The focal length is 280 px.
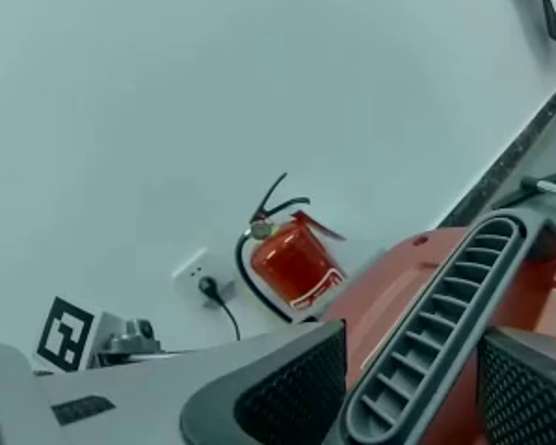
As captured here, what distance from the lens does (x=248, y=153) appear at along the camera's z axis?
0.602 metres

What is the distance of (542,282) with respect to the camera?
90 millimetres

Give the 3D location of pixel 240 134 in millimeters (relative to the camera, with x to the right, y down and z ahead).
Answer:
(-83, -176, 595)

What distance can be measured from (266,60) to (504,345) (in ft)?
2.145

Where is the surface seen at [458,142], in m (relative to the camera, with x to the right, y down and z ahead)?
(0.526, -0.242, 0.697)

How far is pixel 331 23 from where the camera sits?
1.930 feet

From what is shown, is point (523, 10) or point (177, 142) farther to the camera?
point (523, 10)

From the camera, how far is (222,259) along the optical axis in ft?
2.017

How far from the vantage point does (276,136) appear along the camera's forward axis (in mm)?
607

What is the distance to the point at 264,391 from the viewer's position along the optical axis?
7.8 cm

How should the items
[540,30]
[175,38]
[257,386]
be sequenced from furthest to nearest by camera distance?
1. [540,30]
2. [175,38]
3. [257,386]

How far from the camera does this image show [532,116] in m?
0.754

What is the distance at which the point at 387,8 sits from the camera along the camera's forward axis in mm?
603

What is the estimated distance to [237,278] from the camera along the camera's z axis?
24.50 inches

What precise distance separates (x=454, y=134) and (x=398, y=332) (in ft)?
2.674

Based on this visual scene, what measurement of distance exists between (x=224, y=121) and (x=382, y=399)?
1.907 feet

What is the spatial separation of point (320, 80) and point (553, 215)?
705 mm

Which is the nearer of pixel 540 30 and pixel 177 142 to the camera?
pixel 177 142

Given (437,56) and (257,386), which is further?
(437,56)

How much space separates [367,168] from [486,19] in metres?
0.794

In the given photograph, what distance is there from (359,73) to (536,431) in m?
0.726

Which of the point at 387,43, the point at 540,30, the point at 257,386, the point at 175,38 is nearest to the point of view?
the point at 257,386

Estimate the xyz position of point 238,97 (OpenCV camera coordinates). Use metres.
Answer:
(-0.094, -0.252, 0.584)
